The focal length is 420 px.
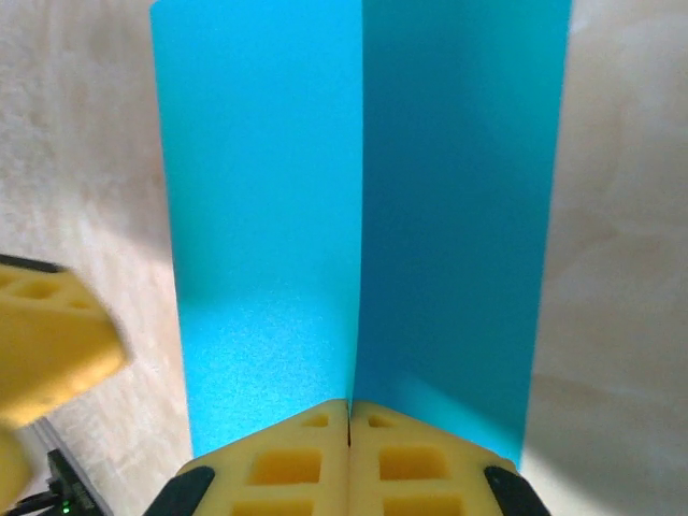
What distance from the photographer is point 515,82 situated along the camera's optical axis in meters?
0.074

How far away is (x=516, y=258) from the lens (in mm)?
81

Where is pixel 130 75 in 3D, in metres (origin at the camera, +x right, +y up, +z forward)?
(-0.091, 0.080, 0.179)

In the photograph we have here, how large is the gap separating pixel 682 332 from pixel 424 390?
49 mm

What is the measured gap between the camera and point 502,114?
76 mm

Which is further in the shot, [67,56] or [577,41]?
[67,56]

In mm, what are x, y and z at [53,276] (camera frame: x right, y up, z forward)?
(-88, -4, 127)

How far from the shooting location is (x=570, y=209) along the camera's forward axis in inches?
2.97

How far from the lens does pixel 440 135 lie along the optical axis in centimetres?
8.2

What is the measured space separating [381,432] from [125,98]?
18.5 cm

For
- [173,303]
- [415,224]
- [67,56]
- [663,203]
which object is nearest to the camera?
[663,203]

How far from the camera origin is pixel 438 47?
78mm

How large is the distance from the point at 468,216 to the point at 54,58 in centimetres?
26.6

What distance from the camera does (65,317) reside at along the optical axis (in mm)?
112

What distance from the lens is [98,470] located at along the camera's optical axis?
1.157 feet

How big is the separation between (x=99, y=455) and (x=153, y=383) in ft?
0.565

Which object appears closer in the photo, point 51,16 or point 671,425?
point 671,425
